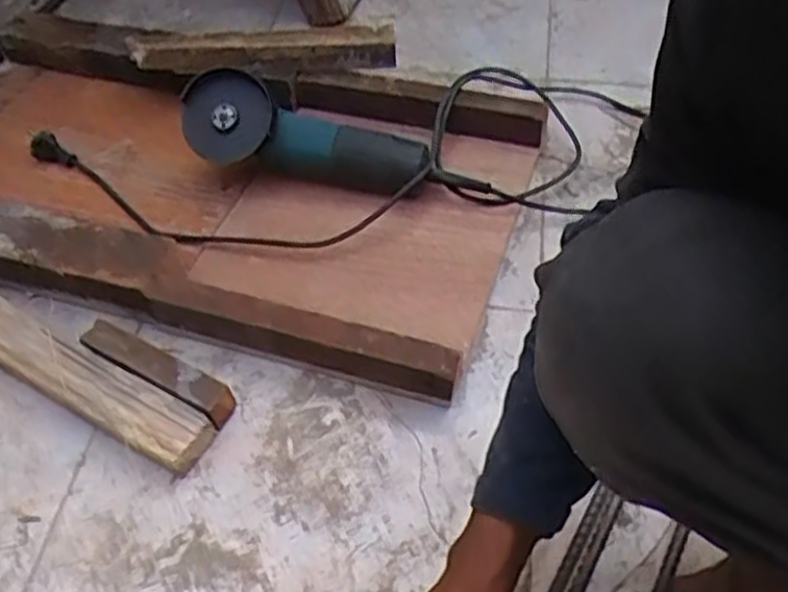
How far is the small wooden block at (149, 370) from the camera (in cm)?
73.9
